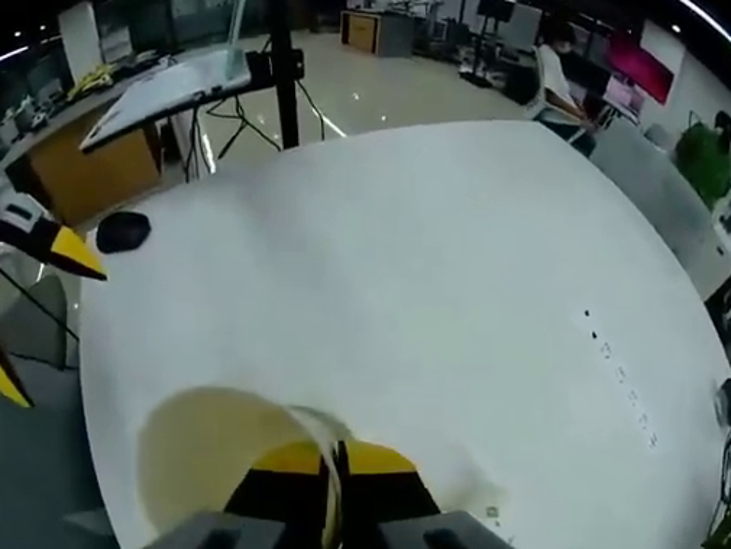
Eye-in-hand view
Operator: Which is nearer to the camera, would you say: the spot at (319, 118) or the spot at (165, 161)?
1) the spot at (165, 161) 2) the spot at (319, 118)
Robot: 1
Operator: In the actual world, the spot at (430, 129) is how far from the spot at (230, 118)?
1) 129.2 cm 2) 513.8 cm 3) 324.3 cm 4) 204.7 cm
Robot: 4
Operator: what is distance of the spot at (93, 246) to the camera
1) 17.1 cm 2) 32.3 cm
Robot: 2
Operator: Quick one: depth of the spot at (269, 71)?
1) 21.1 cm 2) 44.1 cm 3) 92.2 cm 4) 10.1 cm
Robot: 2
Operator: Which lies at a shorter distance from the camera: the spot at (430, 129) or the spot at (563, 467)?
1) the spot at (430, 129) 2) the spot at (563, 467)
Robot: 2
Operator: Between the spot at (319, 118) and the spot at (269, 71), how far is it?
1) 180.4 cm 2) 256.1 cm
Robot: 1
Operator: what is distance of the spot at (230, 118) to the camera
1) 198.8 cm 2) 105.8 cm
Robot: 1
